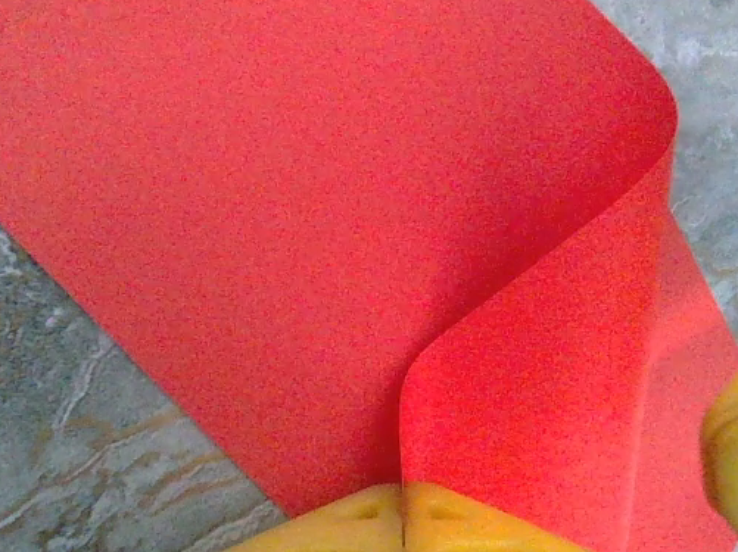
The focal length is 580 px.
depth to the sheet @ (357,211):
9.1 cm
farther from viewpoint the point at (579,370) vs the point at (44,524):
the point at (579,370)
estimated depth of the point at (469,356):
9.7 cm
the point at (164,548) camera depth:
7.8 cm
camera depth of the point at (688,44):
12.6 cm
